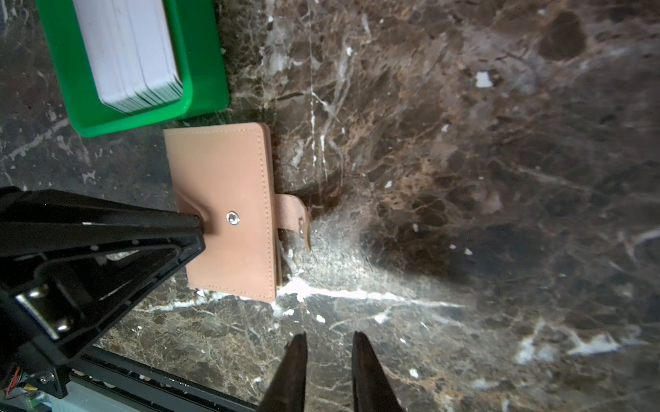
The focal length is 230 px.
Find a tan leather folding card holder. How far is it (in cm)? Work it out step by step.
Pixel: (221, 158)
Edge pixels: (228, 124), (257, 299)
Span in the image = sqrt((257 - 228)^2 + (299 - 124)^2) = 177 px
Real span: about 10.8 cm
Distance from the camera = focal length * real span / span in the image = 230 * 10.8 / 177 = 14.0 cm
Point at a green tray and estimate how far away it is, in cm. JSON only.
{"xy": [95, 119], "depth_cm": 13.9}
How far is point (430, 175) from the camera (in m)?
0.123
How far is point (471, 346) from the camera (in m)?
0.134
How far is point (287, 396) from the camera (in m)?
0.063
